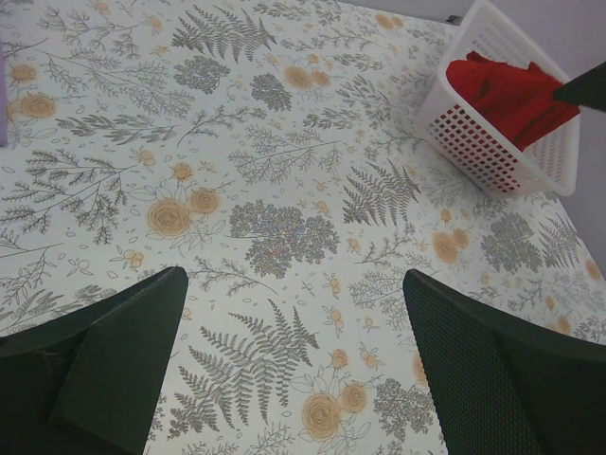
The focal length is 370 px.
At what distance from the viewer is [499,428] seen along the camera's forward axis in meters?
0.079

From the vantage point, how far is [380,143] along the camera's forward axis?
54.1 centimetres

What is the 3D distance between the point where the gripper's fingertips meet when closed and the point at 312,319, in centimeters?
24.5

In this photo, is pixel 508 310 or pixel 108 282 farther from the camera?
pixel 508 310

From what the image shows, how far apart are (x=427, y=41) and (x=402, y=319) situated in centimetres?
58.2

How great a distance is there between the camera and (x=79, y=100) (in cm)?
36.6

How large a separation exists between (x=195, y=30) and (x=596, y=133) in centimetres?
72.1

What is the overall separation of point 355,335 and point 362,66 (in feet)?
1.407

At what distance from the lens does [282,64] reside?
517 millimetres

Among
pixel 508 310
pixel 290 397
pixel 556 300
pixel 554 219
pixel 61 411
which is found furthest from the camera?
pixel 554 219

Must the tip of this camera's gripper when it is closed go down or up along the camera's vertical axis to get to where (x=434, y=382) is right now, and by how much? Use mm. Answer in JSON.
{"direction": "down", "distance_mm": 30}

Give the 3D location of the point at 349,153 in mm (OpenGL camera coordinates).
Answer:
(74, 106, -505)

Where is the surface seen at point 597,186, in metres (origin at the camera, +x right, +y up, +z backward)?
(0.569, 0.084, -0.689)

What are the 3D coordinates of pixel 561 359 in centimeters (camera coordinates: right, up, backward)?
(4.4, -2.1, -6.1)

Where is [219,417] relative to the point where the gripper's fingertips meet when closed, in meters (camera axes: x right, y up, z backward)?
(-0.063, -0.138, -0.160)

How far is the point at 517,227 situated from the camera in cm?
61.2

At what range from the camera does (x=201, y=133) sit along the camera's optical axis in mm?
413

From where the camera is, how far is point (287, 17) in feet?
1.854

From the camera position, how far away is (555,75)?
2.270 ft

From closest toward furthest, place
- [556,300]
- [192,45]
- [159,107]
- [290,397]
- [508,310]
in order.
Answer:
[290,397] → [159,107] → [192,45] → [508,310] → [556,300]

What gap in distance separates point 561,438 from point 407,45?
75.2cm

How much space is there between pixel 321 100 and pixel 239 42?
0.443 feet

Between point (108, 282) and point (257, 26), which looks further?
point (257, 26)

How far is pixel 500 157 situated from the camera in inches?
20.64

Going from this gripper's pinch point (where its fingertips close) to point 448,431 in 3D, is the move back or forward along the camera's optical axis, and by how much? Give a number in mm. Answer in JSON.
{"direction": "back", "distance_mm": 43}

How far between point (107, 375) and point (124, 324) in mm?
14
